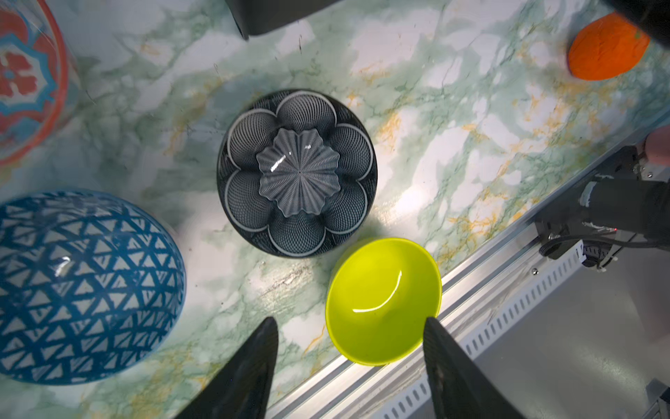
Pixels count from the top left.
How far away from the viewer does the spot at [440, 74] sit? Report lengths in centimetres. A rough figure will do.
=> Close to 26 centimetres.
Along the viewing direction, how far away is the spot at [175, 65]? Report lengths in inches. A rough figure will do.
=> Maybe 7 inches.
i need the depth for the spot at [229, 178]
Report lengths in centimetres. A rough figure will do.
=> I'd estimate 16 centimetres.
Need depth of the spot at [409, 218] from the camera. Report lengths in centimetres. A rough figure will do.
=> I'd say 27 centimetres.
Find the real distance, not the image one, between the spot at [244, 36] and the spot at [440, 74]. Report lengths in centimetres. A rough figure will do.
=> The distance is about 20 centimetres.
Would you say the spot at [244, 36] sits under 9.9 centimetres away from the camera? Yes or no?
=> No.
